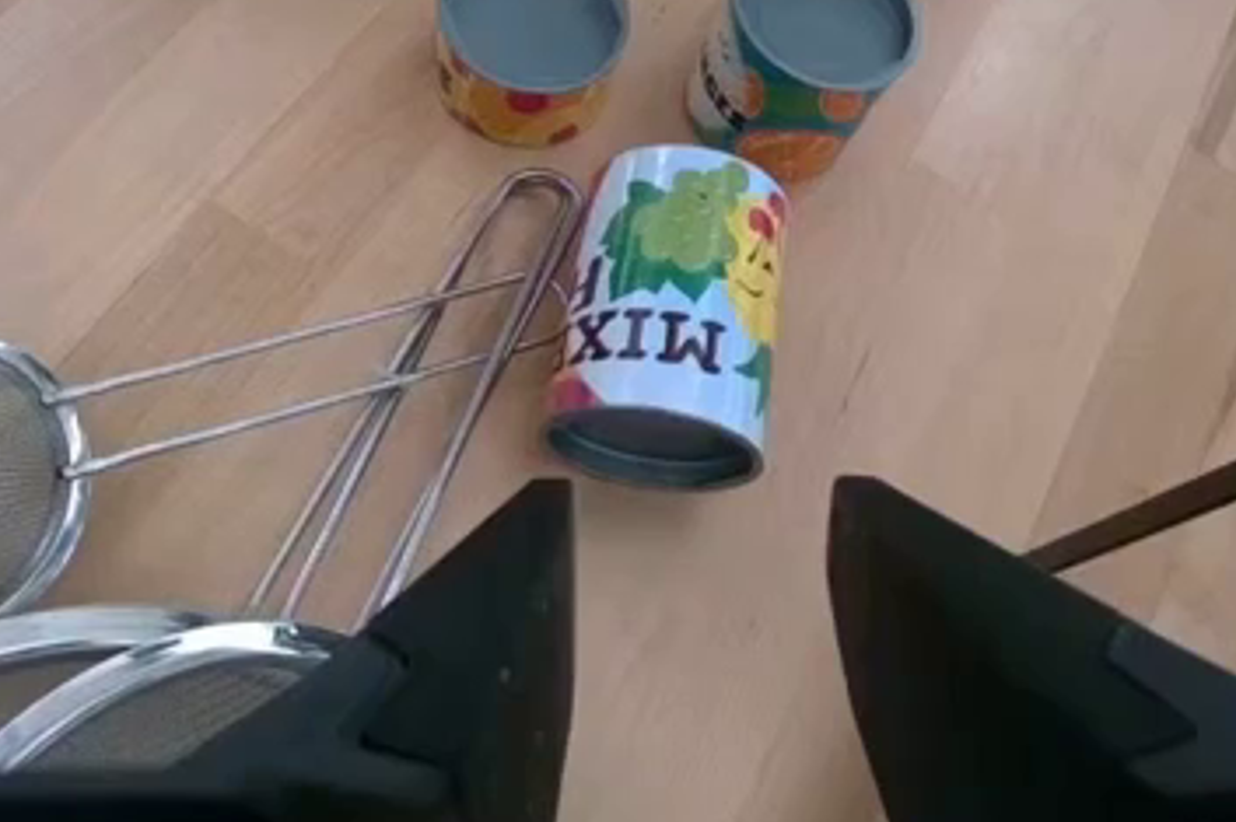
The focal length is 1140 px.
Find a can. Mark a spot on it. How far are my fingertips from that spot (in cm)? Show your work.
Where the fingertips would meet: pixel (717, 544), depth ≈ 10.9 cm
Can: pixel (660, 390), depth ≈ 29.7 cm
Forward = object depth - fingertip depth = 29.7 - 10.9 = 18.8 cm
Right of the fingertips ≈ 0.3 cm
Down from the fingertips ≈ -0.8 cm
Straight-line distance = √(forward² + right² + down²) = √(18.8² + 0.3² + (-0.8)²) = 18.8 cm
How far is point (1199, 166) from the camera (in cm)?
45.1
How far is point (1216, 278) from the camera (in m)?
0.431
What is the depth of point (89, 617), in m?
0.281
